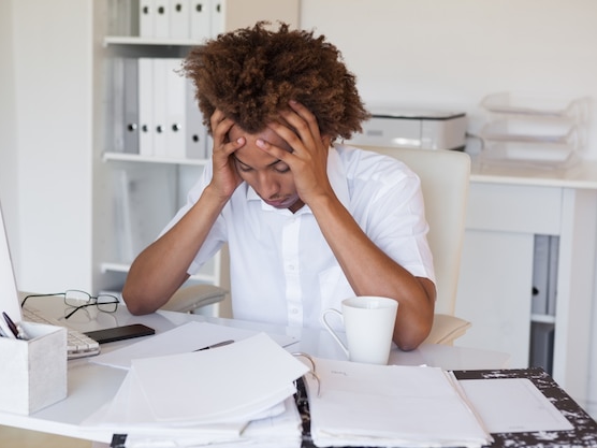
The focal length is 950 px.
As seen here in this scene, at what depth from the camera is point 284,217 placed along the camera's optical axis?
5.94ft

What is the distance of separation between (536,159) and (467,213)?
279mm

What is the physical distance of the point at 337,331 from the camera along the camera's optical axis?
161 cm

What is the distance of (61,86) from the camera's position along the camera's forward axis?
333cm

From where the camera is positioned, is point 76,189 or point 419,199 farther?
point 76,189

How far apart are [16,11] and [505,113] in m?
1.78

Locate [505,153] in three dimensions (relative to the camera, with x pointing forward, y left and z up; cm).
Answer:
(289, -63, 22)

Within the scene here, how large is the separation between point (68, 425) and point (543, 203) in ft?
6.08

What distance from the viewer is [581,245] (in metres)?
2.83

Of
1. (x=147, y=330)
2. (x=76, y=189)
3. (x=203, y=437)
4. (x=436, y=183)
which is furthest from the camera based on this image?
(x=76, y=189)

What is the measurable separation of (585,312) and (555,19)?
933 mm

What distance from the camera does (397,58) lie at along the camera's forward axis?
10.5 feet

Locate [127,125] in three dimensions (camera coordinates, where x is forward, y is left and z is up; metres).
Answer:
(3.04, 0.55, 0.32)

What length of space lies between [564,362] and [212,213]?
4.61ft

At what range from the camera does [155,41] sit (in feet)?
9.59

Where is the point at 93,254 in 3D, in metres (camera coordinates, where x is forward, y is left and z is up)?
(3.02, 0.65, -0.10)

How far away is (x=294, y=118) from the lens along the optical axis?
1566 mm

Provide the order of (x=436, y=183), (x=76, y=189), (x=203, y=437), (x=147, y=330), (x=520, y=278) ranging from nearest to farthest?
(x=203, y=437) → (x=147, y=330) → (x=436, y=183) → (x=520, y=278) → (x=76, y=189)

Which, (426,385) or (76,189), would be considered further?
(76,189)

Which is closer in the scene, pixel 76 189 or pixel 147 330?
pixel 147 330

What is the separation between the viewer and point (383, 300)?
4.50ft

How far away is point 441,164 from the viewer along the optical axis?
1.96 metres

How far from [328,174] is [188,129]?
4.16 ft
